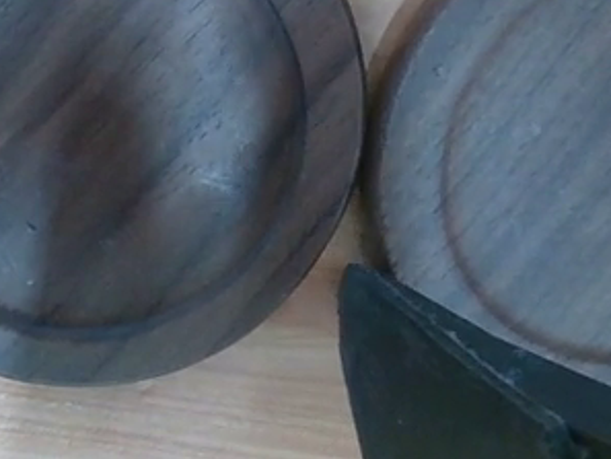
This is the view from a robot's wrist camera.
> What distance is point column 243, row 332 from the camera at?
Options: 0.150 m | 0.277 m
0.150 m
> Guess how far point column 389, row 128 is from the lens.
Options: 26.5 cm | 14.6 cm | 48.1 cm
14.6 cm
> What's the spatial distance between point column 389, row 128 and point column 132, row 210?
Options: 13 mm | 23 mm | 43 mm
43 mm
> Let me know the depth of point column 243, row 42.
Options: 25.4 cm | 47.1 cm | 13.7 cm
13.7 cm
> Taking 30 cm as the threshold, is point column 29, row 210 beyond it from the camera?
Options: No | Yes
No
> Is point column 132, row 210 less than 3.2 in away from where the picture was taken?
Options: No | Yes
No
